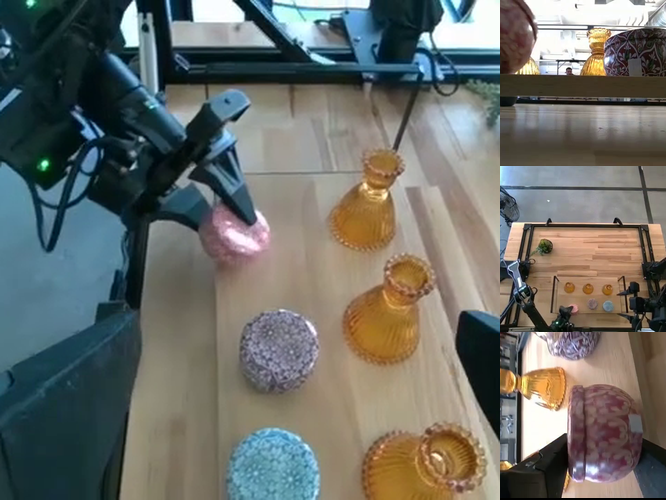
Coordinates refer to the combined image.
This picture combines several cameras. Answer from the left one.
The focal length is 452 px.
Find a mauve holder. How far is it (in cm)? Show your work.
Pixel: (278, 346)
Edges: (278, 310), (278, 392)
Apparent size = 392 - 310 = 82 px
Physical size: about 6.5 cm
Distance from the camera = focal length * physical size / apparent size = 452 * 6.5 / 82 = 35.8 cm
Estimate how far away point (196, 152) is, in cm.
37.5
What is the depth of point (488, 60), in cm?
73.7
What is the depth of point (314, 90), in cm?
69.2
